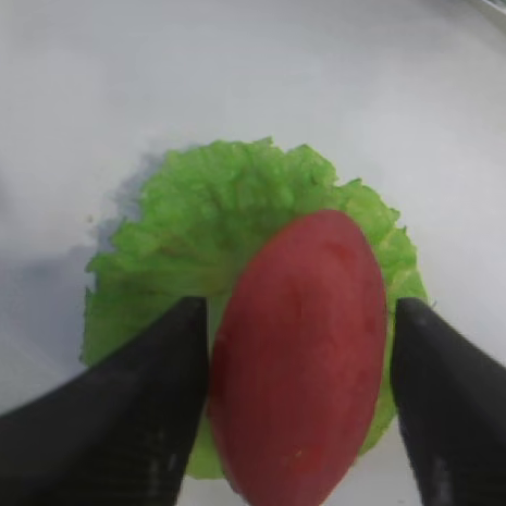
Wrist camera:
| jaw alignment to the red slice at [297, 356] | left: 0.001 m, down: 0.000 m |
